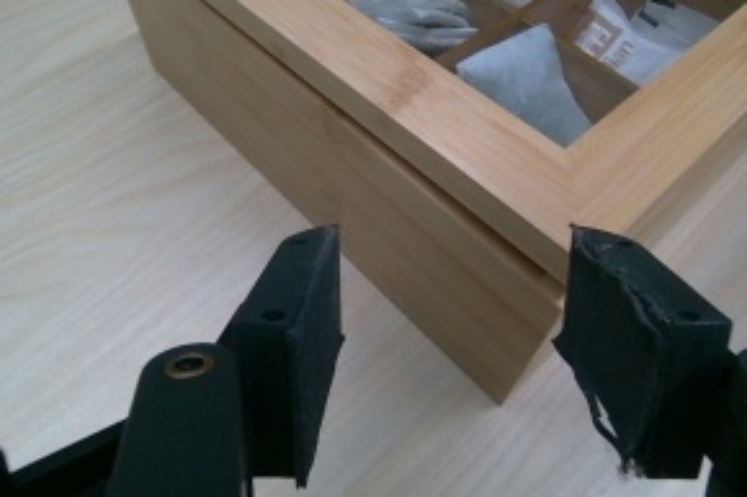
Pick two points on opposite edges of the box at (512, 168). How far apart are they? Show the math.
Actual span ≈ 12.6 cm
Edges: (512, 9), (512, 384)
Span in pixels = 384 - 9 = 375 px
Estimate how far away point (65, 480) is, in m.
0.062
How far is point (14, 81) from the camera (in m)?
0.267
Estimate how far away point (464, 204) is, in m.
0.138
